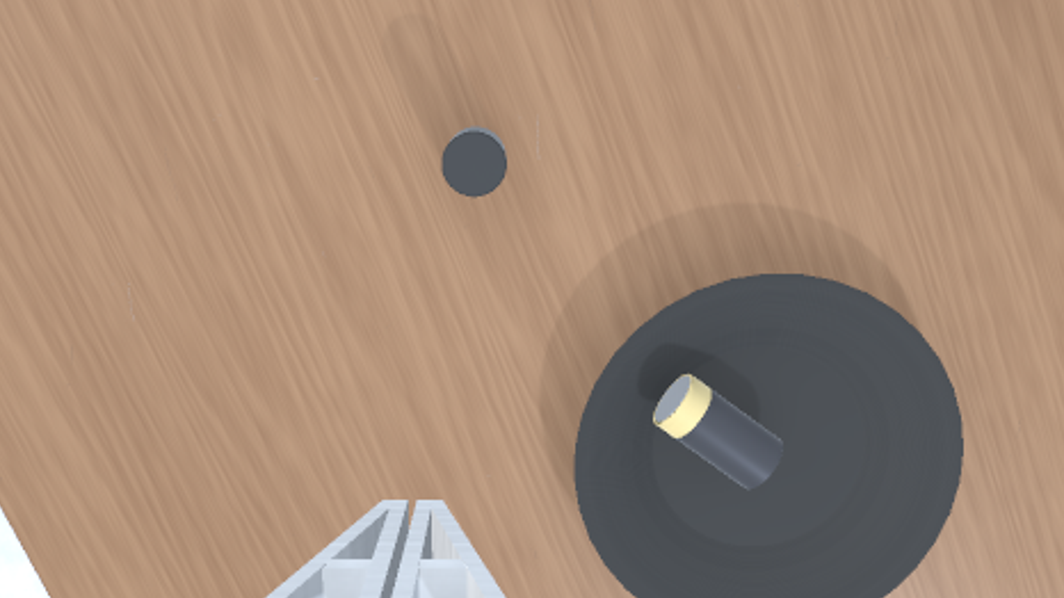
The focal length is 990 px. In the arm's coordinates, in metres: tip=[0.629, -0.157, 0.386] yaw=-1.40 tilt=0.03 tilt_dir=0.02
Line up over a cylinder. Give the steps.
Cylinder: pixel (473, 163)
Where the gripper would land: (477, 190)
Offset right in the image ≈ 0.000 m
Offset up in the image ≈ 0.015 m
Image right, in the arm's axes = (cos(yaw), sin(yaw)) = (cos(-1.40), sin(-1.40)) = (0.170, -0.985)
Image up, in the arm's axes = (-sin(yaw), cos(yaw)) = (0.985, 0.170)
Move = offset right × image right + offset up × image up = 0.000 × (0.170, -0.985) + 0.015 × (0.985, 0.170) = (0.015, 0.003) m
Target = tip + move = (0.629, -0.157) + (0.015, 0.003) = (0.644, -0.154) m
Length of the move = √(0.015² + 0.003²) = 0.015 m
Lined up already (within 0.02 m)? 0.015 < 0.02, so yes
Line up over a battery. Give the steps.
Battery: pixel (718, 432)
Where the gripper would land: (477, 190)
Offset right in the image ≈ 0.100 m
Offset up in the image ≈ -0.095 m
Image right, in the arm's axes = (cos(yaw), sin(yaw)) = (cos(-1.40), sin(-1.40)) = (0.170, -0.985)
Image up, in the arm's axes = (-sin(yaw), cos(yaw)) = (0.985, 0.170)
Move = offset right × image right + offset up × image up = 0.100 × (0.170, -0.985) + (-0.095) × (0.985, 0.170) = (-0.077, -0.115) m
Target = tip + move = (0.629, -0.157) + (-0.077, -0.115) = (0.552, -0.272) m
Length of the move = √((-0.077)² + (-0.115)²) = 0.138 m
Lined up already (within 0.02 m)? 0.138 ≥ 0.02, so no
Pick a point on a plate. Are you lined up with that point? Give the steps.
Plate: pixel (829, 480)
Where the gripper would land: (477, 190)
Offset right in the image ≈ 0.159 m
Offset up in the image ≈ -0.129 m
Image right, in the arm's axes = (cos(yaw), sin(yaw)) = (cos(-1.40), sin(-1.40)) = (0.170, -0.985)
Image up, in the arm's axes = (-sin(yaw), cos(yaw)) = (0.985, 0.170)
Move = offset right × image right + offset up × image up = 0.159 × (0.170, -0.985) + (-0.129) × (0.985, 0.170) = (-0.100, -0.179) m
Target = tip + move = (0.629, -0.157) + (-0.100, -0.179) = (0.529, -0.336) m
Length of the move = √((-0.100)² + (-0.179)²) = 0.205 m
Lined up (within 0.02 m)? 0.205 ≥ 0.02, so no
